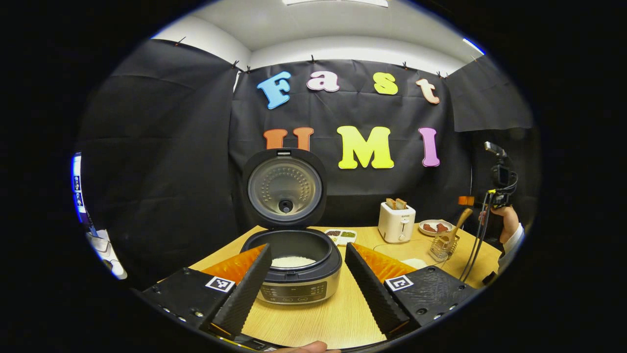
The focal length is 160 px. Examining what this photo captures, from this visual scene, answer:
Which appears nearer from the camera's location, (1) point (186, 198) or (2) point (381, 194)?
(1) point (186, 198)

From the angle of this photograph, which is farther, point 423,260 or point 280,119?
point 280,119

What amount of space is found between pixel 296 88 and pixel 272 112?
245mm

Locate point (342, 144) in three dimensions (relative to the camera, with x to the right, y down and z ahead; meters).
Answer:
(0.168, -0.230, 0.893)

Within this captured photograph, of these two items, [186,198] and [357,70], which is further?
[357,70]

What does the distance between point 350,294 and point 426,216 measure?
0.88 metres

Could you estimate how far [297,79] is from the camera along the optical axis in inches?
34.76

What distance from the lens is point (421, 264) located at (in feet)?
1.08

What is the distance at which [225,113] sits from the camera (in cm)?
81.3

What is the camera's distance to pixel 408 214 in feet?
1.69

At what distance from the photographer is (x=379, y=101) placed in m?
0.84

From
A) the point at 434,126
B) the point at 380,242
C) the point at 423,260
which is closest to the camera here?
the point at 423,260

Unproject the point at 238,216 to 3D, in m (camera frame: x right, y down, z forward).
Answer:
(-0.502, 0.289, 0.926)

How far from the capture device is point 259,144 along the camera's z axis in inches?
35.89

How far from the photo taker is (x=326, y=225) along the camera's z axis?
0.90 metres

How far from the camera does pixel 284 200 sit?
408mm

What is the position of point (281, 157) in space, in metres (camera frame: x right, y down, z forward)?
(-0.076, -0.057, 0.364)

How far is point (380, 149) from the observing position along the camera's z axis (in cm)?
86.9

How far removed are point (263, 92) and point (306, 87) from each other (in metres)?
0.31

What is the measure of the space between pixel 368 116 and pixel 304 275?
3.186 feet

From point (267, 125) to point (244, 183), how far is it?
0.69 meters

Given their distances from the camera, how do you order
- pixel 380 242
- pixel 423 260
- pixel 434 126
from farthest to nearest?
pixel 434 126, pixel 380 242, pixel 423 260

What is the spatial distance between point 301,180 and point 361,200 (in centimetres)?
58.5
